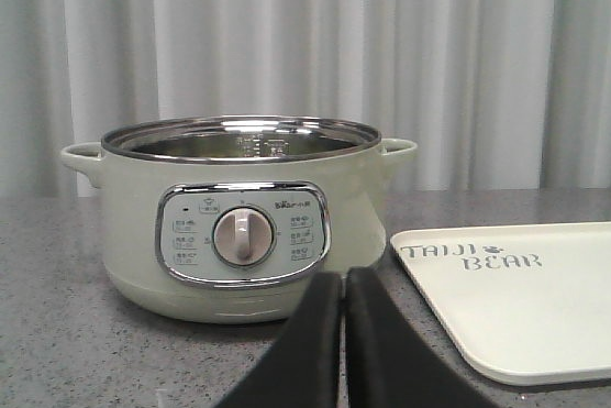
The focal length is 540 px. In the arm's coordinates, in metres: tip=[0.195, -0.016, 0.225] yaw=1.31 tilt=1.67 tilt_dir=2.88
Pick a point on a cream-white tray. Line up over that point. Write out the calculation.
Cream-white tray: pixel (557, 302)
Spot straight below the gripper: below the picture
Offset right in the picture ≈ 0.187 m
Offset up in the picture ≈ 0.292 m
Picture right, in the arm's axes = (cos(yaw), sin(yaw)) = (cos(1.31), sin(1.31)) = (0.258, 0.966)
Picture up, in the arm's axes = (-sin(yaw), cos(yaw)) = (-0.966, 0.258)
Move = offset right × picture right + offset up × picture up = 0.187 × (0.258, 0.966) + 0.292 × (-0.966, 0.258) = (-0.234, 0.256) m
Target = tip + move = (0.195, -0.016) + (-0.234, 0.256) = (-0.039, 0.240) m
Distance to move = √((-0.234)² + 0.256²) = 0.347 m
Lined up before the move (within 0.02 m)? 0.347 ≥ 0.02, so no
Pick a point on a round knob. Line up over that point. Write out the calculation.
Round knob: pixel (243, 236)
Spot straight below the gripper: below the picture
Offset right in the picture ≈ -0.057 m
Offset up in the picture ≈ 0.223 m
Picture right, in the arm's axes = (cos(yaw), sin(yaw)) = (cos(1.31), sin(1.31)) = (0.258, 0.966)
Picture up, in the arm's axes = (-sin(yaw), cos(yaw)) = (-0.966, 0.258)
Move = offset right × picture right + offset up × picture up = -0.057 × (0.258, 0.966) + 0.223 × (-0.966, 0.258) = (-0.230, 0.002) m
Target = tip + move = (0.195, -0.016) + (-0.230, 0.002) = (-0.035, -0.014) m
Distance to move = √((-0.230)² + 0.002²) = 0.230 m
Lined up before the move (within 0.02 m)? 0.230 ≥ 0.02, so no
